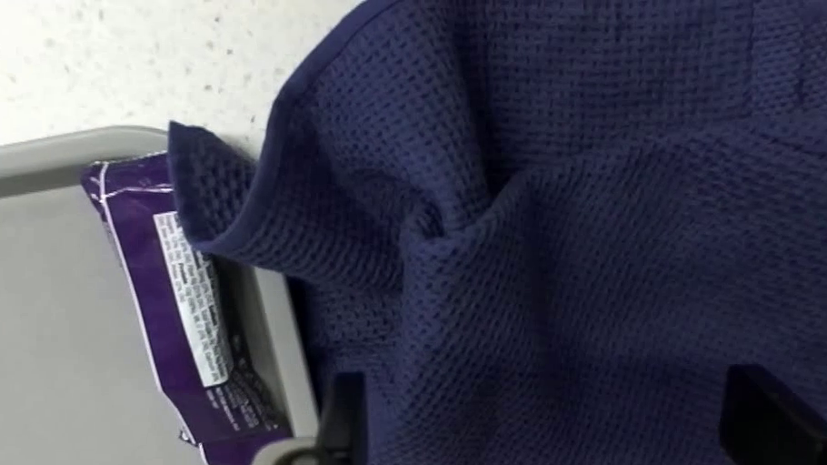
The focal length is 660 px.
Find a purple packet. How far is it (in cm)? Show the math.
Location: (210, 383)
Edges: (142, 328), (226, 292)
Size in pixels = √((226 − 142)² + (328 − 292)²) = 91 px
Actual size ≈ 3.5 cm
Depth = focal length × actual size ÷ size in pixels = 660 × 3.5 ÷ 91 = 25.4 cm
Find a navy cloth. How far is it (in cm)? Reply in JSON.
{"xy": [585, 201], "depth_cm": 25.9}
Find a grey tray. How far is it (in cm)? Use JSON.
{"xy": [4, 419], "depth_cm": 31.4}
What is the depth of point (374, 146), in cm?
23.5
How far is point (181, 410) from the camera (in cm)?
28.0
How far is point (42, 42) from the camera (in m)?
0.259
